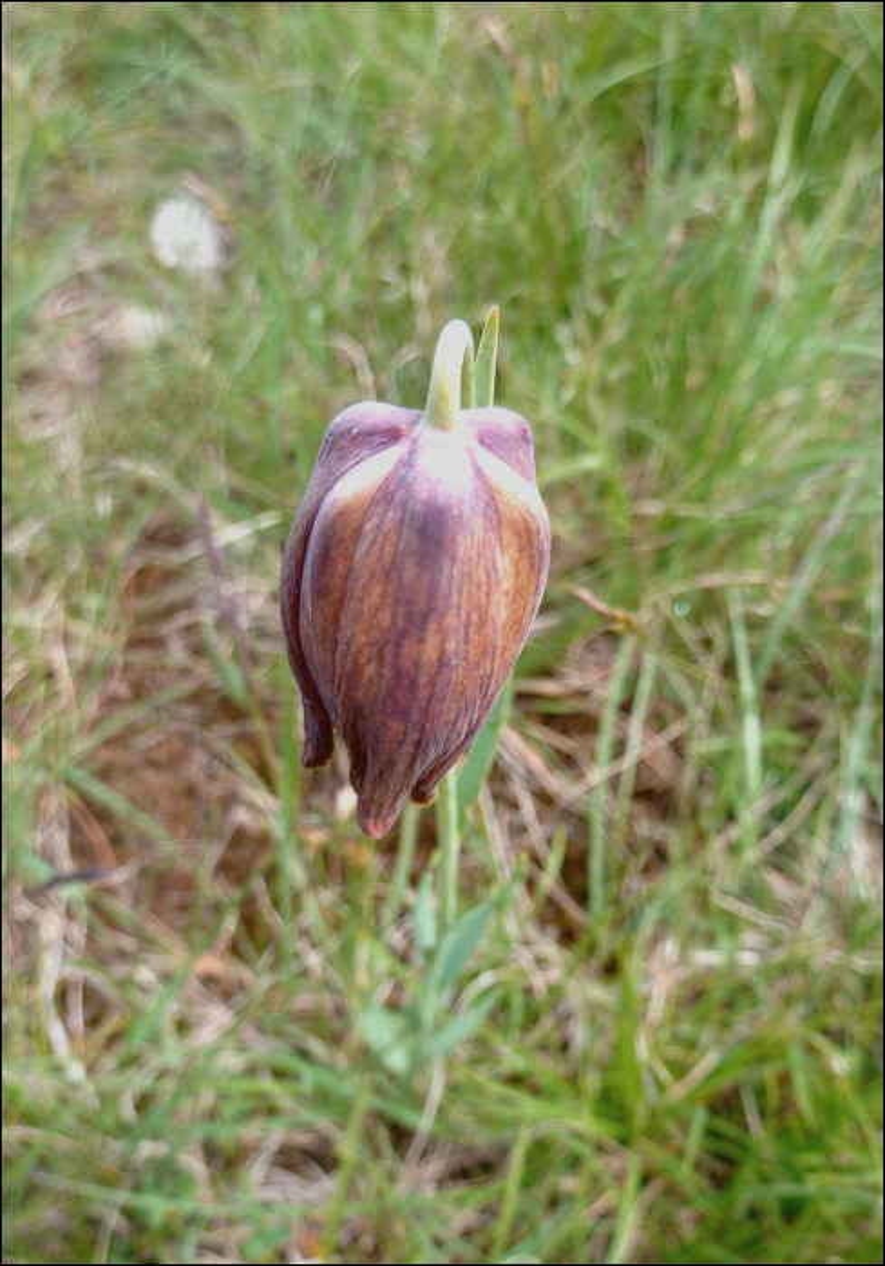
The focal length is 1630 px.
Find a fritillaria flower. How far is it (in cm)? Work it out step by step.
Pixel: (411, 586)
Endpoints: (368, 832), (458, 322)
Size in pixels = sqrt((458 - 368)**2 + (832 - 322)**2) = 518 px
True size ~ 4.4 cm
Distance from the camera = focal length * true size / size in pixels = 1630 * 4.4 / 518 = 13.8 cm
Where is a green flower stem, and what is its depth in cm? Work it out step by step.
Pixel: (447, 847)
Endpoints: (447, 930), (451, 769)
Size in pixels = sqrt((451 - 447)**2 + (930 - 769)**2) = 161 px
True size ~ 1.7 cm
Distance from the camera = focal length * true size / size in pixels = 1630 * 1.7 / 161 = 17.2 cm
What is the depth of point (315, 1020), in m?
0.23
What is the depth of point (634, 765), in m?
0.25
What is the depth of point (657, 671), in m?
0.25
